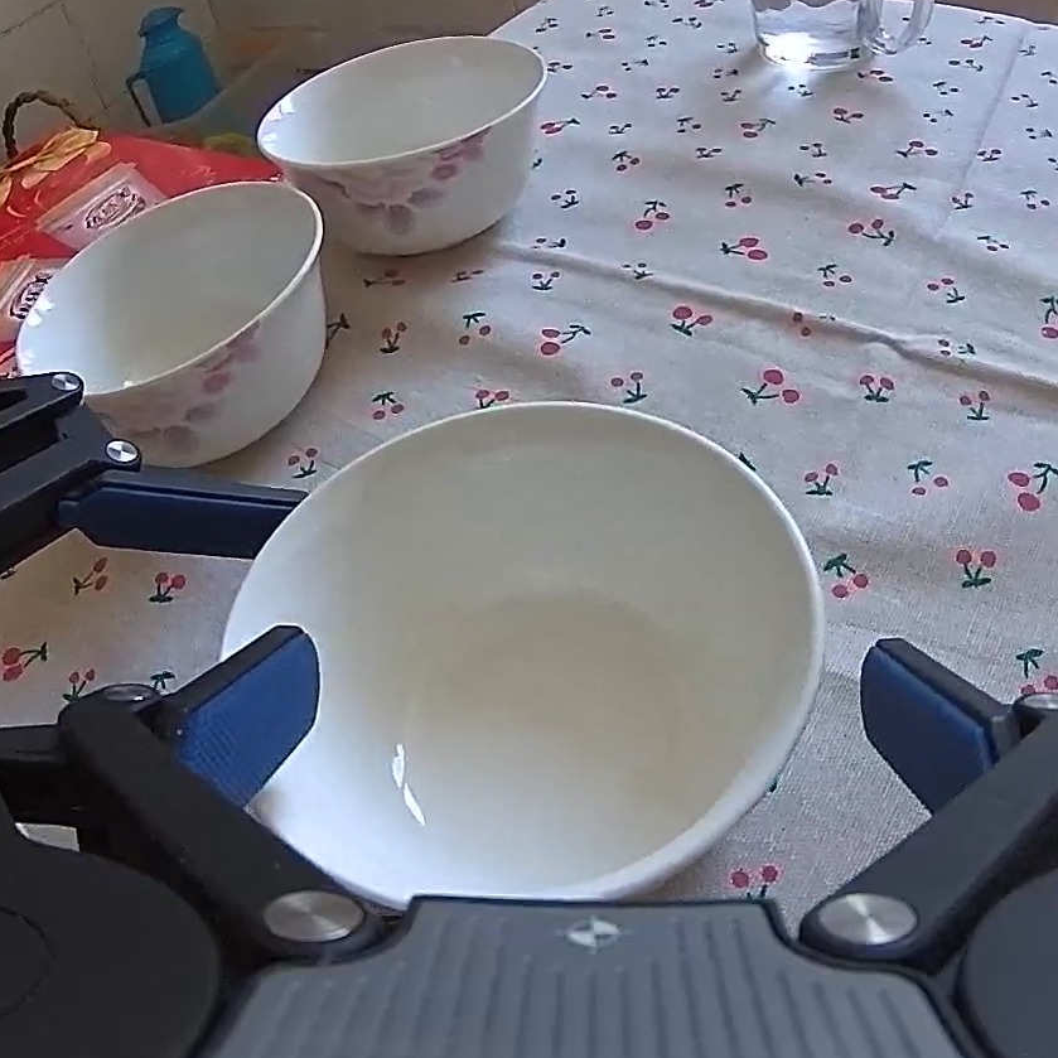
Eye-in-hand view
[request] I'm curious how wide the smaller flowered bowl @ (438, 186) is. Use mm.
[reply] about 86 mm
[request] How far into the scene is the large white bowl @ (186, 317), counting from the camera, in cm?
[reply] about 31.8 cm
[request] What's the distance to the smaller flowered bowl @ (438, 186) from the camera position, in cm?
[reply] about 30.8 cm
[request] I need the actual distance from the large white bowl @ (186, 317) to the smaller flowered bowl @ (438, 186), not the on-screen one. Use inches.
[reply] about 4.1 in
